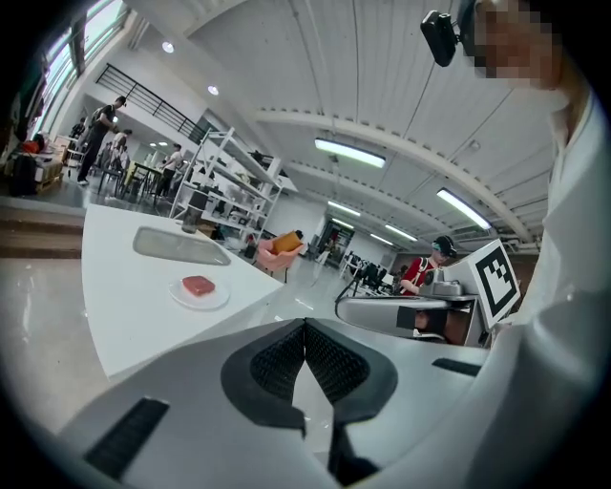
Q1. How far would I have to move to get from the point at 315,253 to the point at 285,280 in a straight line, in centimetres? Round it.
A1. 259 cm

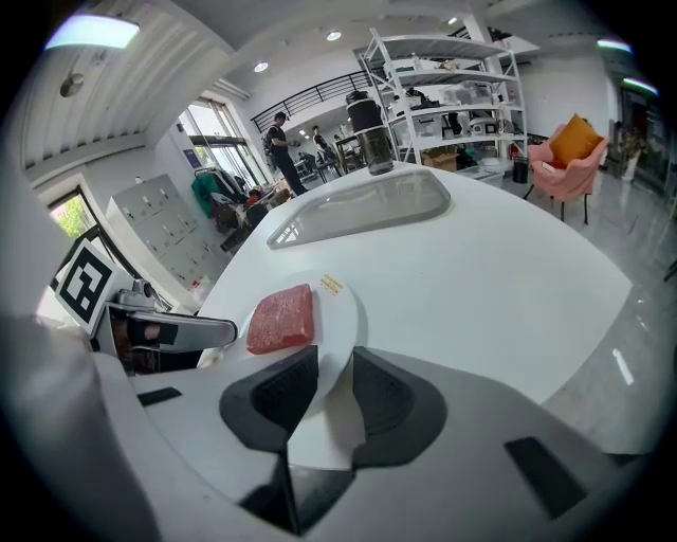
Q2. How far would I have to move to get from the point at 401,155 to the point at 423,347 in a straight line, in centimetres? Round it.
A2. 249 cm

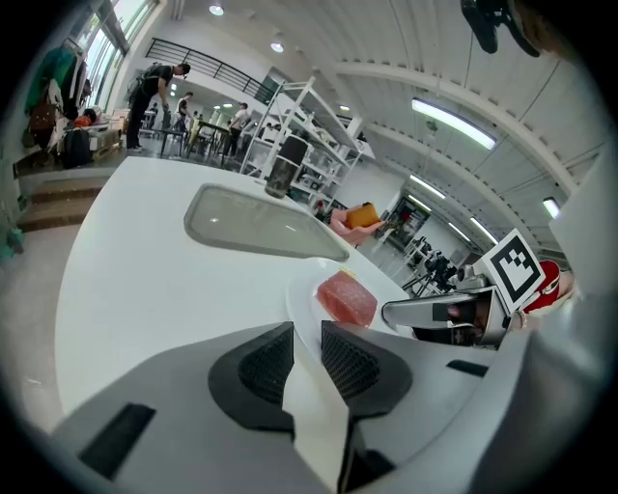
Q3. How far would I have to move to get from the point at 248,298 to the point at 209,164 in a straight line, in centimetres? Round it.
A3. 348 cm

